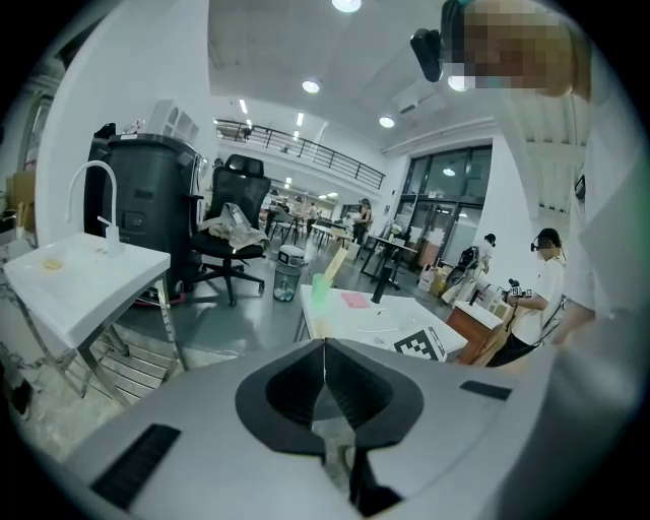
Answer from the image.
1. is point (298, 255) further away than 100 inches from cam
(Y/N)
N
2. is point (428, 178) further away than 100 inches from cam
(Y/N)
Y
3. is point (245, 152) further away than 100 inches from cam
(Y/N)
Y
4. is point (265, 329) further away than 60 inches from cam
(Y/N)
N
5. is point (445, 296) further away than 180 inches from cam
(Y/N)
N
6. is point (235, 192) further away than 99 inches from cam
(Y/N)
N
